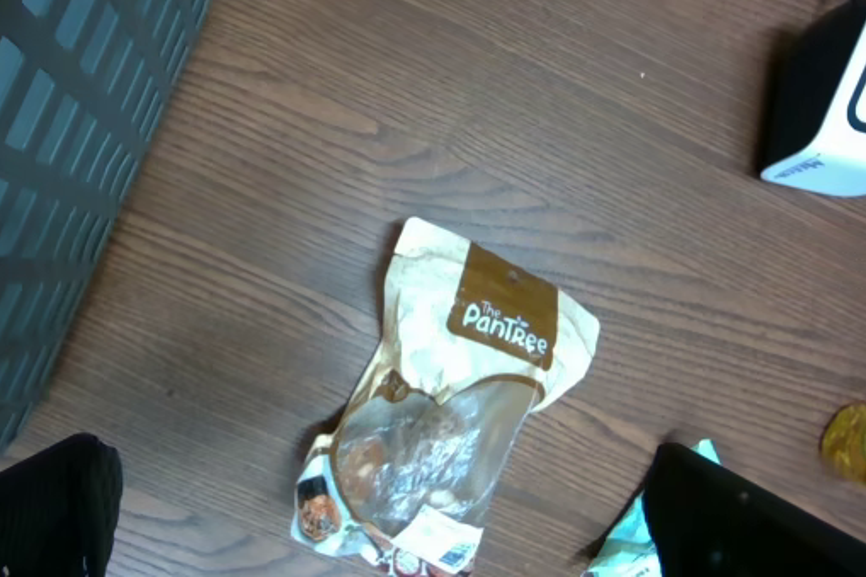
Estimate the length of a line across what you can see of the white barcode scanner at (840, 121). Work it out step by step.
Real size ≈ 12.9 cm
Edges: (840, 7), (840, 194)
Size in the image = 194 − 7 = 187 px
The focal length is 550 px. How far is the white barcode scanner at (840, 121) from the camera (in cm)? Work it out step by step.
Depth = focal length × real size ÷ size in the image = 550 × 12.9 ÷ 187 = 37.9 cm
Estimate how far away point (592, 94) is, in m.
0.401
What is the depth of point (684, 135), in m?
0.409
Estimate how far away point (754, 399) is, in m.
0.406
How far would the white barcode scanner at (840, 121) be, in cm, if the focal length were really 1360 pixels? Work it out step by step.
Depth = focal length × real size ÷ size in the image = 1360 × 12.9 ÷ 187 = 93.8 cm
